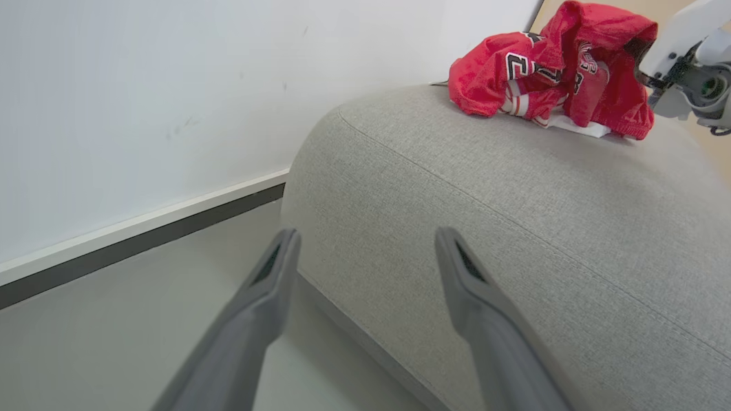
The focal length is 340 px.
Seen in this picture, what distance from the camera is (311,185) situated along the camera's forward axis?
405mm

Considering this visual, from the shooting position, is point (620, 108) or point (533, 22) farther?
point (533, 22)

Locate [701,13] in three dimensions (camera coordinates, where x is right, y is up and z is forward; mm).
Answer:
(292, 167, 281)

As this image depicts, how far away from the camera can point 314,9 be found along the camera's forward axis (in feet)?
1.855

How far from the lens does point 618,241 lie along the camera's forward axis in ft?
0.947

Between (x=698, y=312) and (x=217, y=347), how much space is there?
0.348 metres

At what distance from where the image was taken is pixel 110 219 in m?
0.478

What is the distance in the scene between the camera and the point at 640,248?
28.5 centimetres

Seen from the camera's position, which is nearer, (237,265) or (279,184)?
(237,265)

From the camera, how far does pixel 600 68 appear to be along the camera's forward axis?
0.379 meters

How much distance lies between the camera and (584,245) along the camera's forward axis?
28.7cm

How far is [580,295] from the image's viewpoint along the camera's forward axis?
0.894 feet

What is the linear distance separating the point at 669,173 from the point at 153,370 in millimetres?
678

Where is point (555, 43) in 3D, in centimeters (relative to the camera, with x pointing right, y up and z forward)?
(20.2, 17.3, 35.9)

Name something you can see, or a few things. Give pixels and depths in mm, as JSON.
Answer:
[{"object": "white wall", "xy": [125, 53], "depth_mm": 386}, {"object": "grey seat", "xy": [537, 224], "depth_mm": 300}]

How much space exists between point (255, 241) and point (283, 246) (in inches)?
22.60

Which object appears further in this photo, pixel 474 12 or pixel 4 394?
pixel 474 12

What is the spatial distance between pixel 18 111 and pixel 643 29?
0.660m
